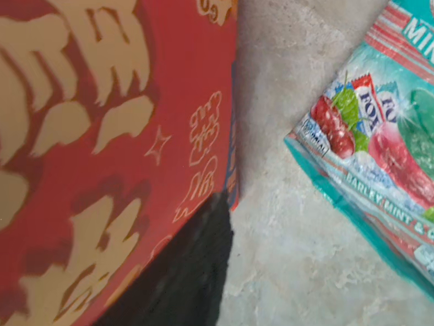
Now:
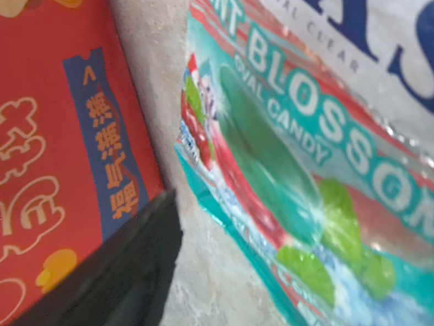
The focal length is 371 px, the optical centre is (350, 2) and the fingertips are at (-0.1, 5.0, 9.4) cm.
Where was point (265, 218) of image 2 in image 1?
[425, 187]
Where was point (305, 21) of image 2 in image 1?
out of view
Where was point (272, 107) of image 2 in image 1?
out of view
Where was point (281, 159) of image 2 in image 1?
out of view
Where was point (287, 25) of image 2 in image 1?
out of view
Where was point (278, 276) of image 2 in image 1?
[411, 229]
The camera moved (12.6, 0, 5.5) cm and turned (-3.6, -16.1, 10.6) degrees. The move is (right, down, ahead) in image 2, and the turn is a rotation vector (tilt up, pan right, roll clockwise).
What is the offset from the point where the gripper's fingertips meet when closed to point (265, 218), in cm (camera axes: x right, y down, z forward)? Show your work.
Match in image 1: (425, 187)
Lens distortion: small
Without the rotation = (425, 187) rotated by (3.6, 16.1, -10.6) degrees = (574, 150)
Parallax in x = 574 - 265 = 309 px
Pixels from centre = 574 - 350 = 224 px
Depth = (focal length · move right - pixels from centre · move ahead) / parallax = (371 · 12.6 - 224 · 5.5) / 309 = (4674.6 - 1232) / 309 = 3442.6 / 309 = 11.1 cm
Right of the camera ≈ -2.5 cm
Down from the camera ≈ 6.0 cm
From the fingertips = (right, down, depth) - fingertips = (-2.5, 6.0, 11.1) - (-0.1, 5.0, 9.4) = (-2.4, 1.0, 1.7) cm
Between the fingers? maybe
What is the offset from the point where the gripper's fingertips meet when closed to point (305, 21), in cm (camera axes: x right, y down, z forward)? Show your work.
Match in image 1: out of view, so can't triangulate
Depth ≈ 8.0 cm
Right of the camera = (x - centre x) · depth / focal length = (305 - 350) · 8.0 / 371 = -1.0 cm
Down from the camera = (y - centre y) · depth / focal length = (21 - 2) · 8.0 / 371 = 0.4 cm
From the fingertips = (right, down, depth) - fingertips = (-1.0, 0.4, 8.0) - (-0.1, 5.0, 9.4) = (-0.9, -4.6, -1.4) cm
Between the fingers? no
